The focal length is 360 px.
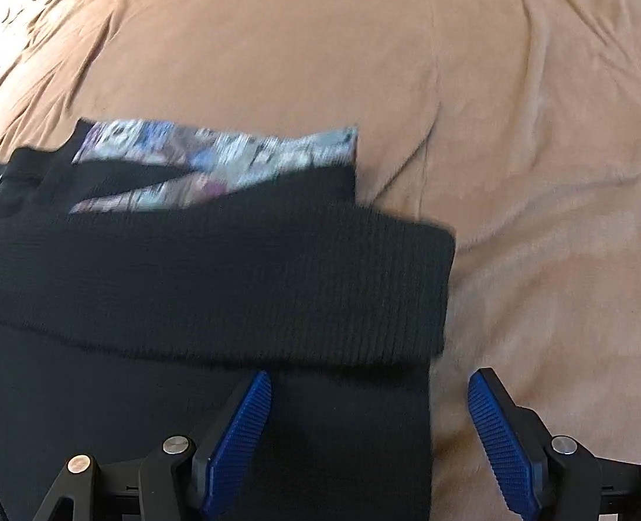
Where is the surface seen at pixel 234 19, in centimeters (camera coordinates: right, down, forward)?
(-7.5, -18.9, 24.1)

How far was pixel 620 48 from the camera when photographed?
0.205 metres

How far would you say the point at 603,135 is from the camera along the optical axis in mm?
178

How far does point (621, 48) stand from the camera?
8.03 inches

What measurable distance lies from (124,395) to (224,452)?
0.077 meters

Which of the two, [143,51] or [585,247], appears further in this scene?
[143,51]

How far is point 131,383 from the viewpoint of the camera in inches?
5.14

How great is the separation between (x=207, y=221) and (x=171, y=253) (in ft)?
0.063

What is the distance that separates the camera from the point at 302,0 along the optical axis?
241 mm

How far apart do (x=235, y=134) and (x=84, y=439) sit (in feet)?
0.567

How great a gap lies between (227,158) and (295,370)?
4.64 inches

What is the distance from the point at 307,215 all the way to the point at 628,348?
175 millimetres

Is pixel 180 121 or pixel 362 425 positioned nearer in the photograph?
pixel 362 425

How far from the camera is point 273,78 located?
0.697 ft

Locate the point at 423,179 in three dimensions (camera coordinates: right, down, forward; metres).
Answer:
(0.051, -0.042, 0.179)

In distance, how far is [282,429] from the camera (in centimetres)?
12.1

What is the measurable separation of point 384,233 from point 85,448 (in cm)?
15.7

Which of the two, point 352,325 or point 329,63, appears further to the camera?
point 329,63

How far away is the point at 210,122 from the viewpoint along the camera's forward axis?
0.203 metres

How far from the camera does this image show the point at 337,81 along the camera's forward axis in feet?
0.680

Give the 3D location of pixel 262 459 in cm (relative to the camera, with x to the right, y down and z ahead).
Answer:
(-2.3, 7.0, 11.6)
